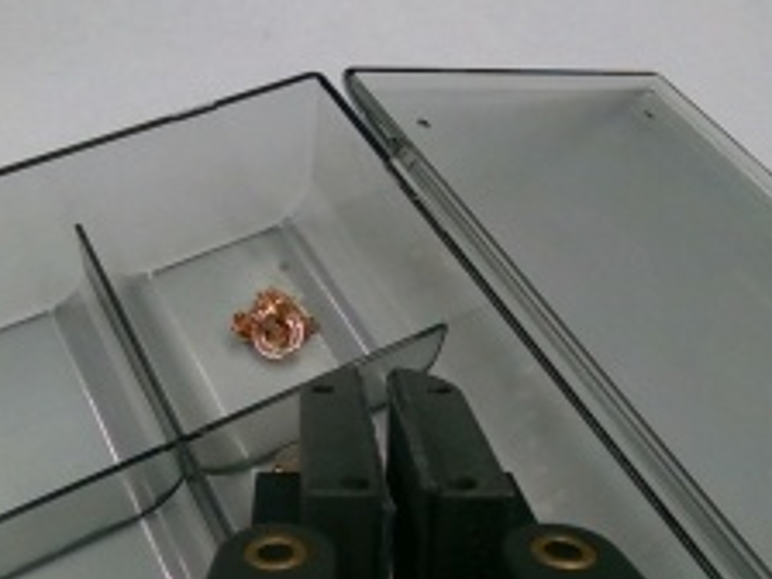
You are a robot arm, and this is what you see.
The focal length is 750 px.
the small copper-coloured trinket at (x=273, y=325) width across (millimeters):
16
the small copper-coloured trinket at (x=273, y=325) distance from viewpoint (millimeters):
176
